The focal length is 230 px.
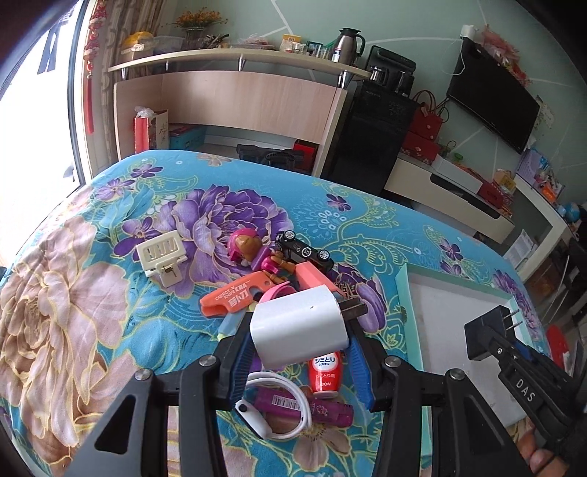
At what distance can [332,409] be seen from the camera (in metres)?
0.149

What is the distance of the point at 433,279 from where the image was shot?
0.915ft

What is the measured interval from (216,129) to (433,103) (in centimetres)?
157.8

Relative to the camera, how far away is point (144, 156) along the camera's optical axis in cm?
37.3

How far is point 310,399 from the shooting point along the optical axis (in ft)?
0.503

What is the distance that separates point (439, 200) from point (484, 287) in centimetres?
124.5

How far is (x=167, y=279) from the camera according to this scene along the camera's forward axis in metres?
0.200

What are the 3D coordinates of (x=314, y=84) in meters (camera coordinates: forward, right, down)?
(1.014, 0.095, -1.006)

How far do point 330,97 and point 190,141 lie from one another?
0.973 m

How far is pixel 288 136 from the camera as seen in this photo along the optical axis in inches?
50.29

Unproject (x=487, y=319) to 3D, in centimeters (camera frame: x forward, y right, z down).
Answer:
(14.9, 17.7, 5.6)

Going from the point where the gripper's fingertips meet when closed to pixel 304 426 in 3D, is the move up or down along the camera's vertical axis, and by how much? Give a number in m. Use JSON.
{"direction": "down", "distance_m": 0.080}

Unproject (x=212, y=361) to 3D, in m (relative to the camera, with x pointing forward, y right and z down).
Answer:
(0.077, -0.033, 0.040)

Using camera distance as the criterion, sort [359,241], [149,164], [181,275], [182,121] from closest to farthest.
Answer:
[181,275] < [359,241] < [149,164] < [182,121]

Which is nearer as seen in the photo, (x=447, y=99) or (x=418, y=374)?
(x=418, y=374)

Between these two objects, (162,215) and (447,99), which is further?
(447,99)

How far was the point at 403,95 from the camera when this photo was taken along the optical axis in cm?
84.3

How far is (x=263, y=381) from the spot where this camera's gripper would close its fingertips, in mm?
60

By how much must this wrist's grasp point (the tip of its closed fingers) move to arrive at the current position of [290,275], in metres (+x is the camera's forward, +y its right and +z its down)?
(0.095, -0.008, -0.018)

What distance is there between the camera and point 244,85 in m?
1.040

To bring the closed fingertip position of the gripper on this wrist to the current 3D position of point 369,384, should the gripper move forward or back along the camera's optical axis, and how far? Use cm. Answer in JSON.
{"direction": "back", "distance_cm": 6.1}

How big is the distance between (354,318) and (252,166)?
0.383 meters

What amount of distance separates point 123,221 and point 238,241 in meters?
0.173

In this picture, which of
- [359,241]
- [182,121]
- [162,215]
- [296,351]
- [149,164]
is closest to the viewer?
[296,351]

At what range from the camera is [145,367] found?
0.141 metres

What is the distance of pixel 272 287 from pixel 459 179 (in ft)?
5.187

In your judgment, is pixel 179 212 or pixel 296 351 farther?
pixel 179 212
